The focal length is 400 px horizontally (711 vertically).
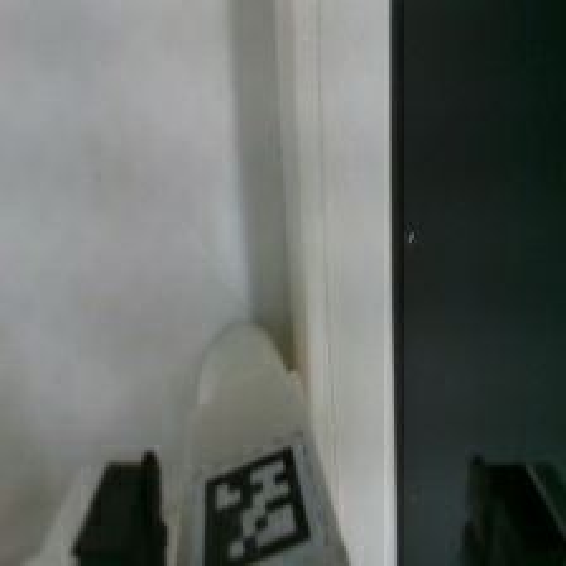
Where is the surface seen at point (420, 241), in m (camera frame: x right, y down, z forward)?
(0.050, -0.008, 0.150)

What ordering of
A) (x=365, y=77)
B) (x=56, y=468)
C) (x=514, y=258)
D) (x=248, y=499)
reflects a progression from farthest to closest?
(x=514, y=258)
(x=56, y=468)
(x=365, y=77)
(x=248, y=499)

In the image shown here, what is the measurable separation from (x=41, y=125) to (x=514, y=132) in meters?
0.162

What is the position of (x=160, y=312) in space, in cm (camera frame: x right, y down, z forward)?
(-4.2, 0.6, 13.2)

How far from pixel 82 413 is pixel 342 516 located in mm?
87

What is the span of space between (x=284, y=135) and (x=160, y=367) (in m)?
0.060

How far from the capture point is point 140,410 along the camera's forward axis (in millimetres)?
136

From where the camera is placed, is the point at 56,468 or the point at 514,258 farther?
the point at 514,258

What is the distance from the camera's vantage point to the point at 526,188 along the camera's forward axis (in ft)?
0.512

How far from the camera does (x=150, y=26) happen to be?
0.120 meters

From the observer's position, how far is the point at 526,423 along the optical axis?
0.173 metres

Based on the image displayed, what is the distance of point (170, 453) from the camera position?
0.140 meters

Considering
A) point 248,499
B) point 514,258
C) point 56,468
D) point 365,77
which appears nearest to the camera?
point 248,499

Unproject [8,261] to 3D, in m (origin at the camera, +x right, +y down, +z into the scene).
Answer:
(-0.084, -0.003, 0.121)

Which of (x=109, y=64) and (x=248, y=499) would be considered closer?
(x=248, y=499)

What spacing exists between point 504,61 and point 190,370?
5.07 inches

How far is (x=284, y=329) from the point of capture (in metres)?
0.140

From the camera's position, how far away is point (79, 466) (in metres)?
0.134

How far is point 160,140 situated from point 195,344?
0.040 m

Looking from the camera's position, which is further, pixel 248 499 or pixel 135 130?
pixel 135 130

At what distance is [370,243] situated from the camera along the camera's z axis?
115 mm

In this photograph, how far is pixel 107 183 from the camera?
12.3 centimetres
